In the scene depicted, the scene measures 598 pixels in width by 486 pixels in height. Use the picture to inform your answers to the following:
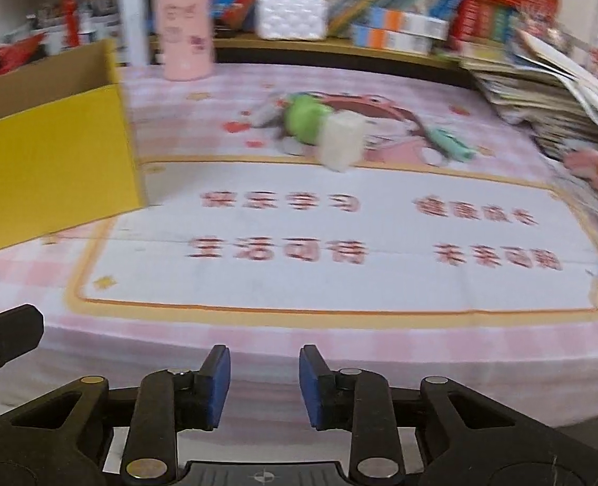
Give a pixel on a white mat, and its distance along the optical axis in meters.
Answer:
[328,236], 0.318 meters

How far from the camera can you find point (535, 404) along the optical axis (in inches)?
10.35

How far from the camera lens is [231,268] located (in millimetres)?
283

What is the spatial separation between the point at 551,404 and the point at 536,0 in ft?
2.65

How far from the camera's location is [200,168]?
15.02 inches

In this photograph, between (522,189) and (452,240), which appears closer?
(452,240)

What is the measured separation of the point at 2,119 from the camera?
0.21 m

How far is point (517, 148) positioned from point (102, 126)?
0.52 metres

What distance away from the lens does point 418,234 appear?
328 millimetres

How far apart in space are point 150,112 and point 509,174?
1.538 ft

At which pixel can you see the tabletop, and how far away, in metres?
(379, 331), 0.251 metres

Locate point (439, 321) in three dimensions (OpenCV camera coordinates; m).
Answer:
(0.099, 0.053, 0.260)

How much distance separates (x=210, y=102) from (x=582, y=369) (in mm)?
530

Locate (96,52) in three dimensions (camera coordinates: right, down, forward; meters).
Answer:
(-0.235, -0.231, 0.385)

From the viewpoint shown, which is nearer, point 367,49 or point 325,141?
point 325,141

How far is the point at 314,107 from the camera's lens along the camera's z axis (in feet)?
1.33

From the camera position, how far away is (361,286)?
279 mm

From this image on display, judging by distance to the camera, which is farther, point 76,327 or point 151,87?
point 151,87

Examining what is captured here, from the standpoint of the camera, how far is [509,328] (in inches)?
10.17
